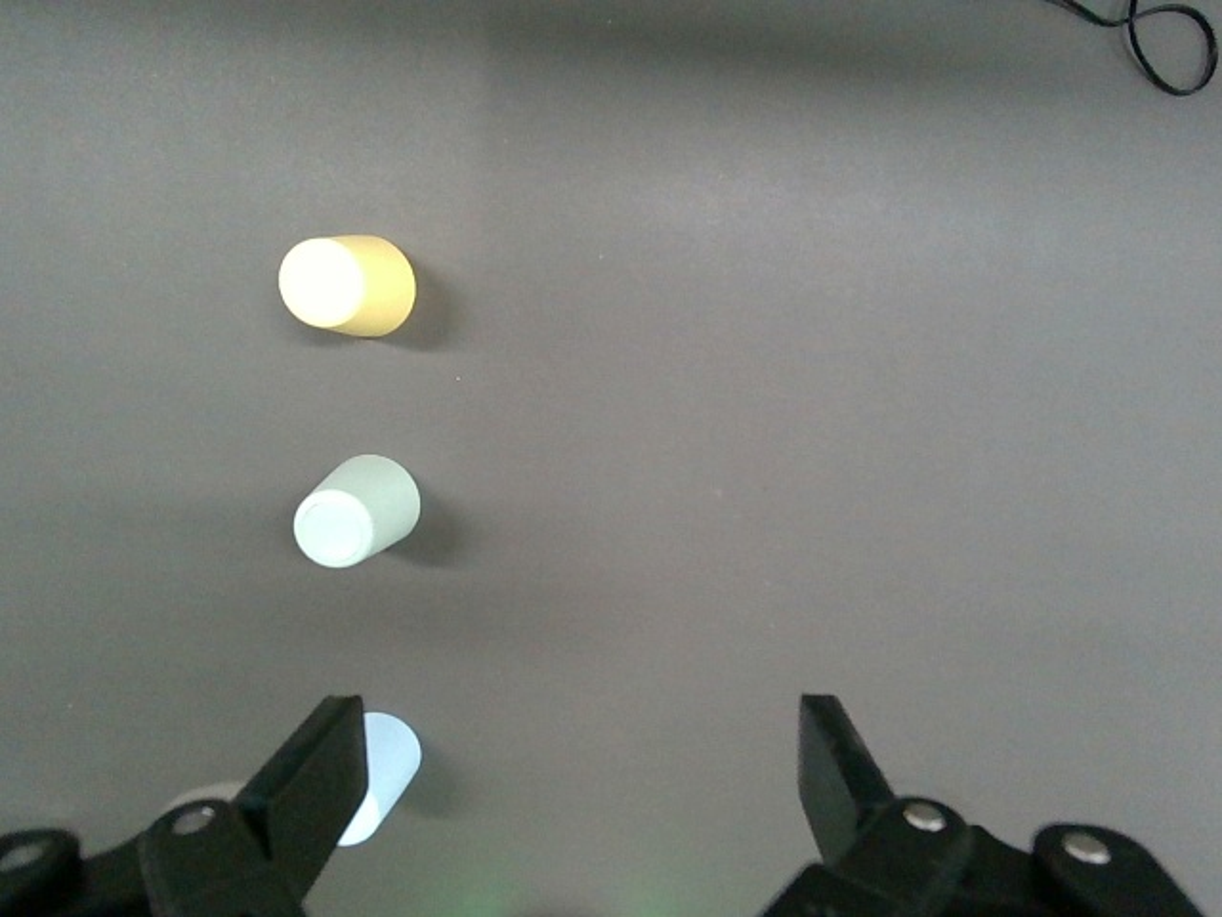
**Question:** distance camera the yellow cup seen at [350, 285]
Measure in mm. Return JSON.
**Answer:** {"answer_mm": 474}

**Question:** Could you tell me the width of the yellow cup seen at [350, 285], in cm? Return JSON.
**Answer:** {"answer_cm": 6.4}

